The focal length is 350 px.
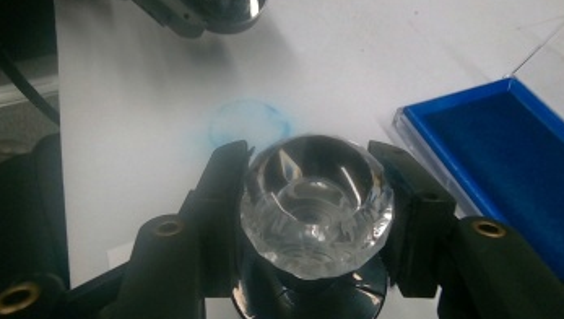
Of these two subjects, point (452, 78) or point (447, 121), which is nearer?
point (447, 121)

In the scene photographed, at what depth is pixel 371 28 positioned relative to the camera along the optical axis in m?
0.279

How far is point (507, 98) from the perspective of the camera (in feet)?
0.712

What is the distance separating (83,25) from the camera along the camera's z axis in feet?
0.882

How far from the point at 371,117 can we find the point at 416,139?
33 mm

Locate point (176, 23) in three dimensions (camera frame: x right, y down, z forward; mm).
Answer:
(-58, -75, 194)

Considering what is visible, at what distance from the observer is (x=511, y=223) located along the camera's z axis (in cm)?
16.7

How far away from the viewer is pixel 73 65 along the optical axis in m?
0.242

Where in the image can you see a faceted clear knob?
(316, 205)

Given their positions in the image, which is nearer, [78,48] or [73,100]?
[73,100]

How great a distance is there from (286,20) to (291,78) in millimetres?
68

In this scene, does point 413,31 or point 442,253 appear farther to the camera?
point 413,31

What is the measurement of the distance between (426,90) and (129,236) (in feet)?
0.671

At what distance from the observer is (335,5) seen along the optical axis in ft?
0.968

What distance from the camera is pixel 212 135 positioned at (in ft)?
0.691

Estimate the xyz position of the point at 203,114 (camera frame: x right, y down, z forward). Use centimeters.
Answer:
(-4.9, -2.8, 22.0)

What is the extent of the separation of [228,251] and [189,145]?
0.457 feet

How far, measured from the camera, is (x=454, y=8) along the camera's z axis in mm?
299
